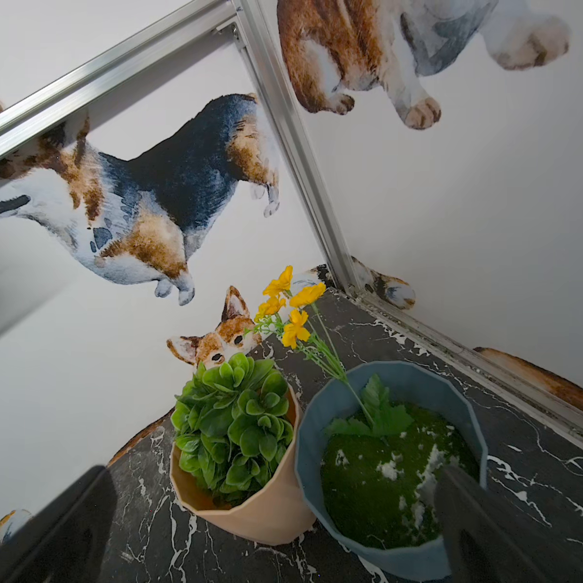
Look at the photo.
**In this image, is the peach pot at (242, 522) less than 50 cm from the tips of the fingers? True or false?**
True.

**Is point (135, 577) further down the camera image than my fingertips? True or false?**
True.

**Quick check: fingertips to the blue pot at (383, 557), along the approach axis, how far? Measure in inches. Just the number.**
1.9

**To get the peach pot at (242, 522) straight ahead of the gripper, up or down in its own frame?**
down

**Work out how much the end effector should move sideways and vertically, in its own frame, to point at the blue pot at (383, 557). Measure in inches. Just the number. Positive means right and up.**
(2.5, -5.2)

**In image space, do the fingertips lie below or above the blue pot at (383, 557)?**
Above.

